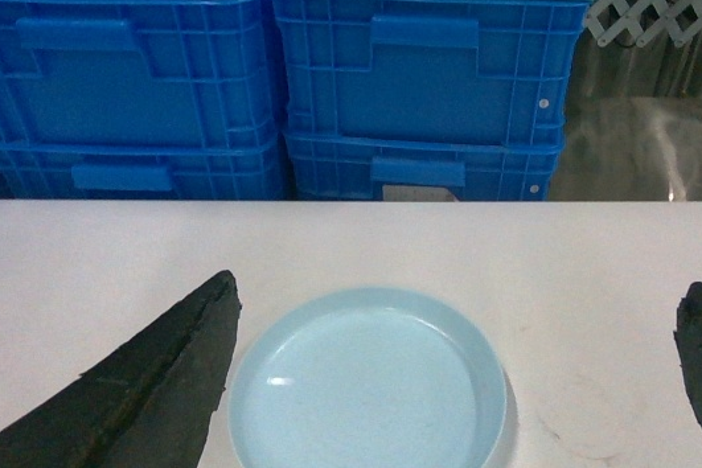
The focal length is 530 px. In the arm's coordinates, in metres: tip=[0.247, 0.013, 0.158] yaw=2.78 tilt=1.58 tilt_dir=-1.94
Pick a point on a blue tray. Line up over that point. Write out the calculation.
Blue tray: at (369, 386)
Where the gripper would land: below the image
Error right in the image ≈ -0.039 m
Error up in the image ≈ 0.171 m
Image right, in the arm's axes = (cos(yaw), sin(yaw)) = (cos(2.78), sin(2.78)) = (-0.935, 0.354)
Image up, in the arm's axes = (-sin(yaw), cos(yaw)) = (-0.354, -0.935)
Move = error right × image right + error up × image up = -0.039 × (-0.935, 0.354) + 0.171 × (-0.354, -0.935) = (-0.024, -0.174) m
Goal = tip + move = (0.247, 0.013) + (-0.024, -0.174) = (0.223, -0.161) m
Length of the move = √((-0.024)² + (-0.174)²) = 0.176 m
Lined up before the move (within 0.02 m)? 0.176 ≥ 0.02, so no
